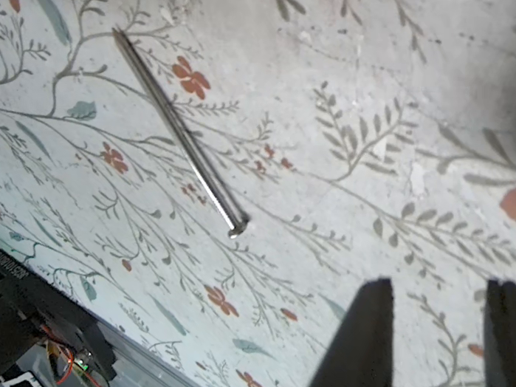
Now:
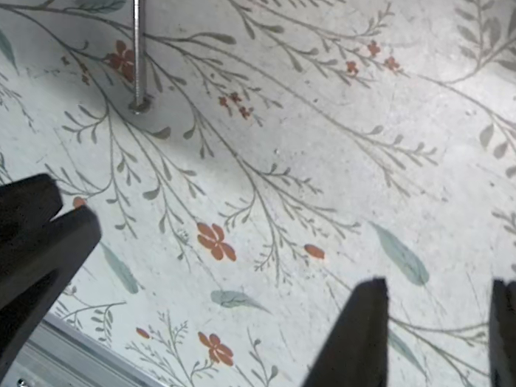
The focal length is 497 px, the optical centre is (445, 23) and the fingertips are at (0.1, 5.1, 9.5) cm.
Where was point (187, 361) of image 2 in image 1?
out of view
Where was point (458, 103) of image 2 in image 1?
[346, 198]
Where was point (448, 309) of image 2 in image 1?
[403, 372]
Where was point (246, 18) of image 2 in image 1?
[174, 124]
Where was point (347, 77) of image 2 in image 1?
[259, 173]
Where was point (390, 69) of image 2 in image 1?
[287, 168]
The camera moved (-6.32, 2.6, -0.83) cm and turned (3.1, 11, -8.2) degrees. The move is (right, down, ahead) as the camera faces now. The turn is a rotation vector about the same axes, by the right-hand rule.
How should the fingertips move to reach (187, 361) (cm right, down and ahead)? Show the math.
Match in image 1: out of view, so can't triangulate
Depth ≈ 23.6 cm
Right of the camera ≈ -12.2 cm
Down from the camera ≈ 15.0 cm
Offset = (right, down, depth) − fingertips = (-12.2, 15.0, 23.6) − (0.1, 5.1, 9.5) = (-12.3, 9.9, 14.1) cm
Would closing now pinch that exact spot? no
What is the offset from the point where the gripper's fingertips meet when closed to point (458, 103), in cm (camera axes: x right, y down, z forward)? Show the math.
Match in image 1: (346, 198)
Lens distortion: small
With the camera's turn undone = (346, 198) rotated by (-3.1, -11, 8.2) degrees = (210, 217)
Parallax in x = 210 − 458 = -248 px
Pixels from centre = 210 − 445 = -235 px
Depth = (focal length × move right − pixels from centre × move ahead) ÷ parallax = (497 × (-6.32) − (-235) × (-0.83)) ÷ (-248) = (-3141.04 − 195.05) ÷ (-248) = -3336.09 ÷ (-248) = 13.5 cm
Right of the camera ≈ 0.3 cm
Down from the camera ≈ 2.0 cm
Offset = (right, down, depth) − fingertips = (0.3, 2.0, 13.5) − (0.1, 5.1, 9.5) = (0.2, -3.1, 4.0) cm
Would closing now pinch that exact spot? no
